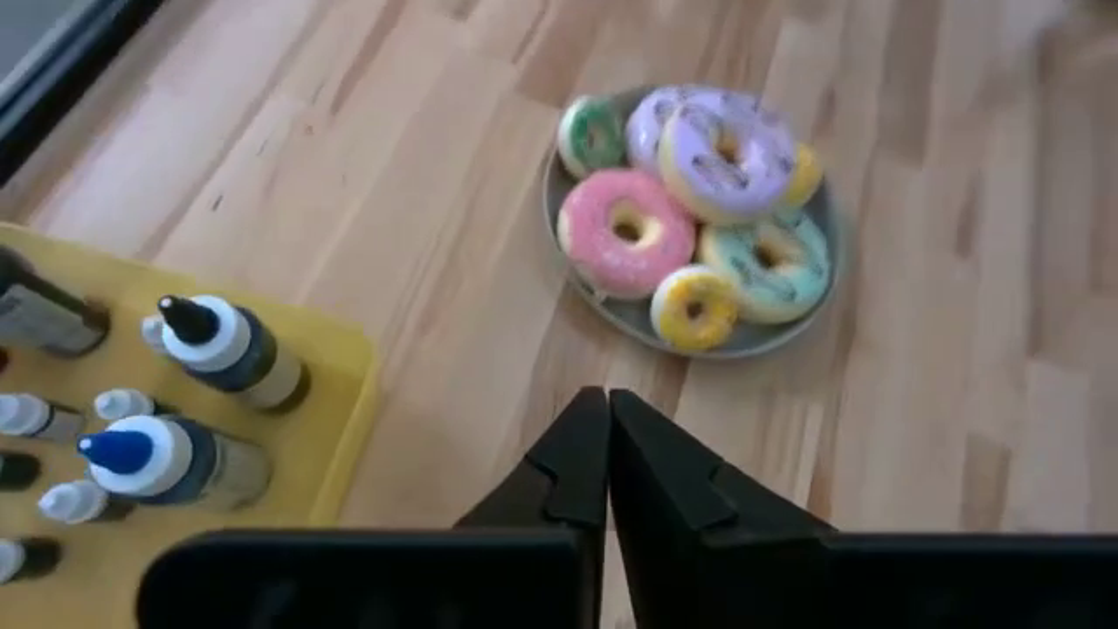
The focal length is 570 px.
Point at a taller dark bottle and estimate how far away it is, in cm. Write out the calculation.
Position in the image: (219, 341)
Edges: (212, 387), (250, 312)
Size in the image = sqrt((250 - 212)**2 + (387 - 312)**2) = 84 px
Real size ~ 3.4 cm
Depth = focal length * real size / size in the image = 570 * 3.4 / 84 = 23.1 cm
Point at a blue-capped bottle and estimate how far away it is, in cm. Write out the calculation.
Position in the image: (165, 462)
Edges: (170, 504), (176, 417)
Size in the image = sqrt((176 - 170)**2 + (504 - 417)**2) = 87 px
Real size ~ 3.2 cm
Depth = focal length * real size / size in the image = 570 * 3.2 / 87 = 21.0 cm
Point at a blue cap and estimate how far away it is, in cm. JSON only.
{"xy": [117, 451], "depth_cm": 19.3}
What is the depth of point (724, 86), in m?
0.421
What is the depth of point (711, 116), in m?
0.326
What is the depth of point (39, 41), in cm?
34.7
